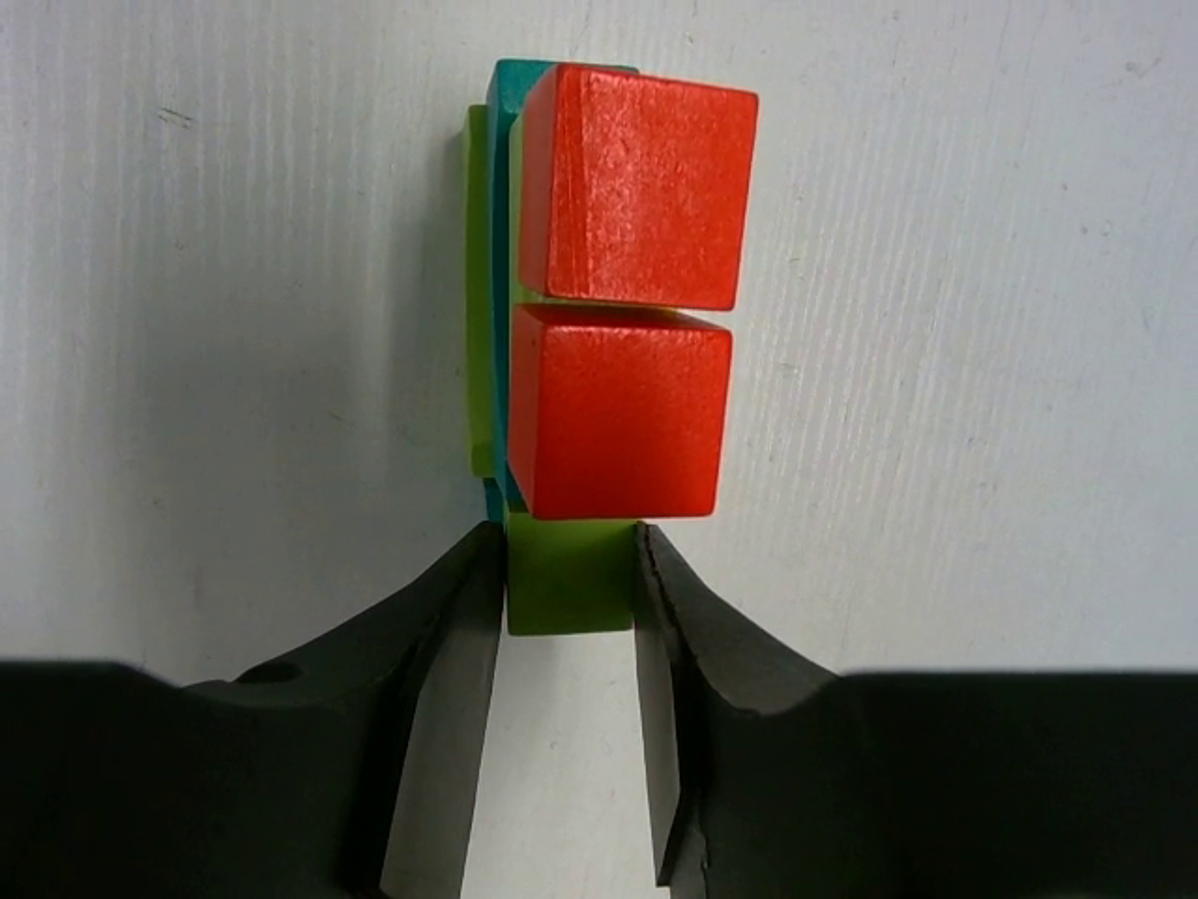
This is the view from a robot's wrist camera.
Input: Against the lime-green bar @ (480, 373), is the small red cube @ (639, 160) nearer to or farther from the camera? Reply closer or farther.
Output: closer
Input: vertically in the picture, does the small red cube @ (639, 160) go down or up to reach the lime-green bar?
Output: down
Input: Is the small red cube @ (639, 160) too wide to fit between gripper fingers opened all the way to 4cm? (Y/N)
Output: N.
